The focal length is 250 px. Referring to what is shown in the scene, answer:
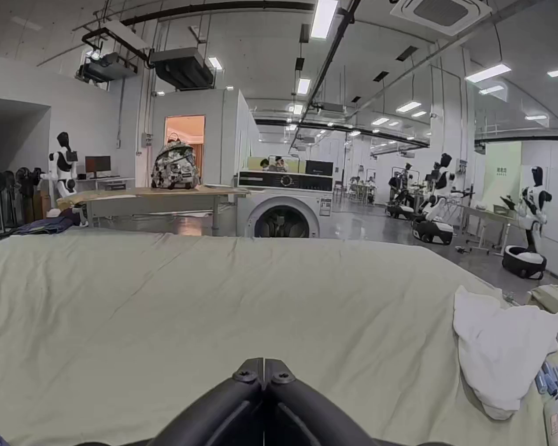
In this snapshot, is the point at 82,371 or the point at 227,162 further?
the point at 227,162

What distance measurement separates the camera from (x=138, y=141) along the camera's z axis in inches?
214.33

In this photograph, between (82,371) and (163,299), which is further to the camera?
(163,299)

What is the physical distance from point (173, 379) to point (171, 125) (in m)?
7.274

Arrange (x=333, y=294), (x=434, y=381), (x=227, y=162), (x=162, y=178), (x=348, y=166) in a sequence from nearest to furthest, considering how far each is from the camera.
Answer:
(x=434, y=381), (x=333, y=294), (x=162, y=178), (x=227, y=162), (x=348, y=166)

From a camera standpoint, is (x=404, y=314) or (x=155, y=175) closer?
(x=404, y=314)

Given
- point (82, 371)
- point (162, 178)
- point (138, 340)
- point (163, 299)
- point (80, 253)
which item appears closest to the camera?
point (82, 371)

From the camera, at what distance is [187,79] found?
5188 mm

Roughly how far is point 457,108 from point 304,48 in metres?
4.890

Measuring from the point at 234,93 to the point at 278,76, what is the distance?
110.88 inches

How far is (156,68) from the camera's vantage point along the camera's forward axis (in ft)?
14.709

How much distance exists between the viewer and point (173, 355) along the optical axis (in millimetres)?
313

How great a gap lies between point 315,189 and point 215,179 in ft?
17.288

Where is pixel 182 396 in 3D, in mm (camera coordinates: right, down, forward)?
(-118, 214, 244)

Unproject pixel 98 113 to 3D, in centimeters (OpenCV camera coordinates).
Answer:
(-424.6, -279.1, 465.5)

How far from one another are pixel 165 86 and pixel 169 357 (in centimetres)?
752.4

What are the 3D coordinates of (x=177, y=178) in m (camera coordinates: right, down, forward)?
(-0.555, -0.254, 1.305)

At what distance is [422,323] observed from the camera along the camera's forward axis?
1.399 ft

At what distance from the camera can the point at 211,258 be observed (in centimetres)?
72.9

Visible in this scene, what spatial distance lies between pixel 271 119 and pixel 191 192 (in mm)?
7675

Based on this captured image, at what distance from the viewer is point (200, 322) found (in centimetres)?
40.6

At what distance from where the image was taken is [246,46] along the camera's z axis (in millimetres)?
6704

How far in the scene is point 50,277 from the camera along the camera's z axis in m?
0.458
